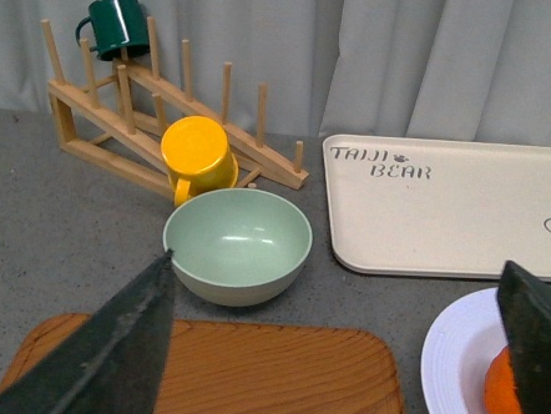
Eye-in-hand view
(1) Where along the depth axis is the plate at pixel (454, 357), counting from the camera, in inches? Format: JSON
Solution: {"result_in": 15.8}
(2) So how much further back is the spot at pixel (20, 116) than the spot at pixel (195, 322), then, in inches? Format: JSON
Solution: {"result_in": 12.6}
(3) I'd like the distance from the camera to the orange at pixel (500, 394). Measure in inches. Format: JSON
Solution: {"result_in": 14.1}
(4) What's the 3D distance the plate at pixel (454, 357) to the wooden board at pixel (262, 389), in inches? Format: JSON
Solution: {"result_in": 6.1}
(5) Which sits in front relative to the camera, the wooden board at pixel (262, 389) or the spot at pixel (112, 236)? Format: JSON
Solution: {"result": "wooden board at pixel (262, 389)"}
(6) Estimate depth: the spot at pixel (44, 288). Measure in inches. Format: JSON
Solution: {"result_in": 18.8}
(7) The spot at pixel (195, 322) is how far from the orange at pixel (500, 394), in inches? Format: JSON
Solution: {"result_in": 9.7}
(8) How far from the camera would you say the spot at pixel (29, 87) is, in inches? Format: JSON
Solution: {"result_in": 30.2}
